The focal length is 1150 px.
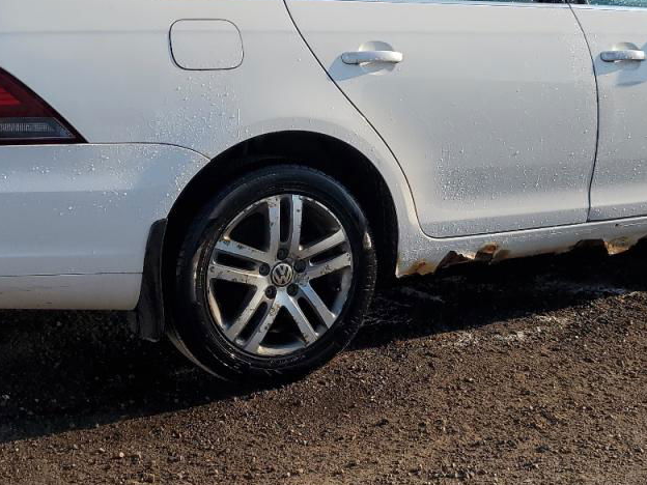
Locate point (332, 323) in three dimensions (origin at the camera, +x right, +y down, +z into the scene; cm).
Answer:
(3, 27, 393)

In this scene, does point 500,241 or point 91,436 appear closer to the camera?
point 91,436

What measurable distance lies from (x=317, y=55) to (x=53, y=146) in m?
0.92

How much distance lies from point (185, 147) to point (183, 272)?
390mm

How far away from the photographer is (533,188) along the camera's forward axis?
428cm

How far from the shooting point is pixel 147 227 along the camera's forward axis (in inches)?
139

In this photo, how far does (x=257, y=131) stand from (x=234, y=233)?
344 millimetres

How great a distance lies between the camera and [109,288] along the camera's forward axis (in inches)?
140

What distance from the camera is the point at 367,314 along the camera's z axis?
4.41m

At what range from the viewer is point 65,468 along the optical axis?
3353 mm

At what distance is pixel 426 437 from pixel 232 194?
962 millimetres

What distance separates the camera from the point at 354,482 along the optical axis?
3.23m

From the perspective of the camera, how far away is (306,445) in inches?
138

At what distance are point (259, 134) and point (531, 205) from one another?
1199 millimetres

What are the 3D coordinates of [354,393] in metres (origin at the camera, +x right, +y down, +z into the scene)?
(0.10, 0.50, 3.89)

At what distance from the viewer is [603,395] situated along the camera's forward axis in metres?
3.80

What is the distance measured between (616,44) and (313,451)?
2018 mm

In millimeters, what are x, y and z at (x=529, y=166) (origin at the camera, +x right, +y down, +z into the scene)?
(763, -283, 4235)

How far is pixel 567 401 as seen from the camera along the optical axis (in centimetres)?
375

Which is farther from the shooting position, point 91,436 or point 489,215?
point 489,215

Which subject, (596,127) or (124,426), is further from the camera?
(596,127)
